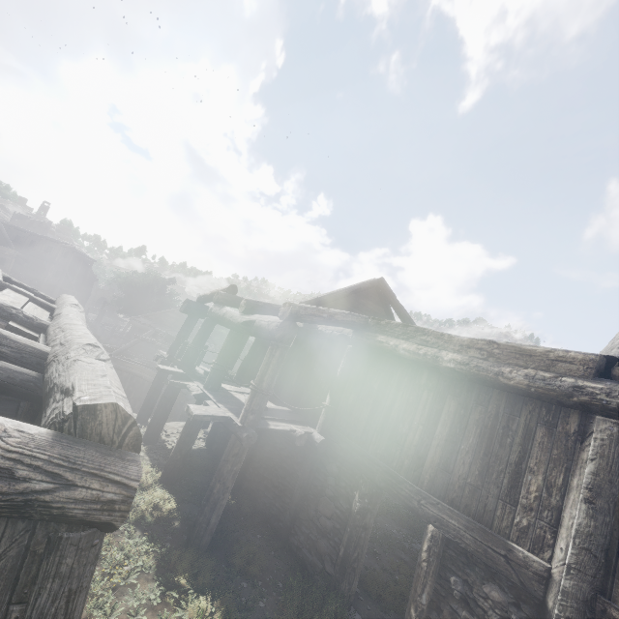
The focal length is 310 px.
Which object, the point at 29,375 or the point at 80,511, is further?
the point at 29,375

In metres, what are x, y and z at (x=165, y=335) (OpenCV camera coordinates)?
(-12.47, 2.23, 26.88)

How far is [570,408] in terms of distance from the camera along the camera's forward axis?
176 inches

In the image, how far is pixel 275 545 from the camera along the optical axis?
6914 millimetres

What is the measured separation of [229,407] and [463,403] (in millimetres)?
4910

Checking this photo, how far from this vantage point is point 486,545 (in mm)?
4453

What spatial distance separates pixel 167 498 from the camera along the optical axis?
23.8 feet

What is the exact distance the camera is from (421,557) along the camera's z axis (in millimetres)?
5016

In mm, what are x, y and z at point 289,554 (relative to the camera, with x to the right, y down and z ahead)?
(-433, 5357, 6762)

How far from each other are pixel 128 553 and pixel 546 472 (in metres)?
6.81

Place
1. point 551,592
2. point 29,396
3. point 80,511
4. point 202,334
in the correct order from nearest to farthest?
point 80,511
point 29,396
point 551,592
point 202,334

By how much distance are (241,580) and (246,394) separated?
4325 mm

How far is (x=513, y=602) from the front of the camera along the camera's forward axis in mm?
4070

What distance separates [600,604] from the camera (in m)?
3.52

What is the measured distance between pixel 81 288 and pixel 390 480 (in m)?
55.7

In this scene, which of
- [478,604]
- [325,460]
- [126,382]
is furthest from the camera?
[126,382]

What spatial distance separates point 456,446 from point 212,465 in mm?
7404

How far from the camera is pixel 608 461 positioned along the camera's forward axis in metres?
3.89

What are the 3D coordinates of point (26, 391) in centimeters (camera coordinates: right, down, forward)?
(-271, 78, 296)

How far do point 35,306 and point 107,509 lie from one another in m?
6.44

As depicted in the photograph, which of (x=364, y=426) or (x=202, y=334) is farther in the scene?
(x=202, y=334)

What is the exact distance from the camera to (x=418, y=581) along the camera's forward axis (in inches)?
192

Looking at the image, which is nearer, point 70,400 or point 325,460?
point 70,400
